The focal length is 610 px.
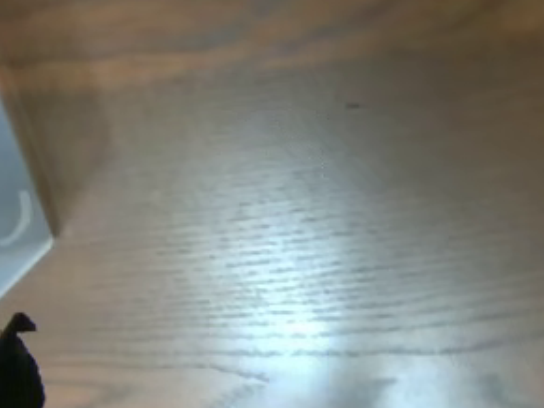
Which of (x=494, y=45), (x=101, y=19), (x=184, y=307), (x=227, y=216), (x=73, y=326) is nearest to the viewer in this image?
(x=494, y=45)

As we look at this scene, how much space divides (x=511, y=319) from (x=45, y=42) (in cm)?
27.8

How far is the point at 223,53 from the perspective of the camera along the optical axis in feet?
0.96

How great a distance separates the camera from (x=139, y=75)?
308 mm

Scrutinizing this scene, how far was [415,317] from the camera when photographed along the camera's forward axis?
32.3 centimetres

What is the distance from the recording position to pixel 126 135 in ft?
1.06

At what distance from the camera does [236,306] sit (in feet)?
1.14

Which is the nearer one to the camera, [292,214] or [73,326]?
[292,214]

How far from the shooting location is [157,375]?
0.38m

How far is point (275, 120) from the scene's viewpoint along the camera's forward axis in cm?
30.0

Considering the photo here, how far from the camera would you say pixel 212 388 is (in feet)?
1.22

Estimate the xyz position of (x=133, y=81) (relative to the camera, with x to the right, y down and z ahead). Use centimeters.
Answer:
(-6.9, -6.2, 31.1)

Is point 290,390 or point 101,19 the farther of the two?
point 290,390

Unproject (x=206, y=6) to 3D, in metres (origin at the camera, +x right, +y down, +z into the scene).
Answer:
(-0.031, -0.094, 0.287)

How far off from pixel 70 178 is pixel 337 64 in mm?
161

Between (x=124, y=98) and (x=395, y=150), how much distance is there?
0.14 meters

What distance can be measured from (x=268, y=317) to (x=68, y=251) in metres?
0.12

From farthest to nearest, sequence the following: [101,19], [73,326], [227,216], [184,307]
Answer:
[73,326], [184,307], [227,216], [101,19]

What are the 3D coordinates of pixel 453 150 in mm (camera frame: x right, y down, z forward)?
(87, -26, 284)

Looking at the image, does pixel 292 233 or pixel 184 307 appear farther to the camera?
pixel 184 307

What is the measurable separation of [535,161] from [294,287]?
141mm

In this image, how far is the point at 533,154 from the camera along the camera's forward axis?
275 millimetres

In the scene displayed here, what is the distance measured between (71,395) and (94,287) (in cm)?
8.4
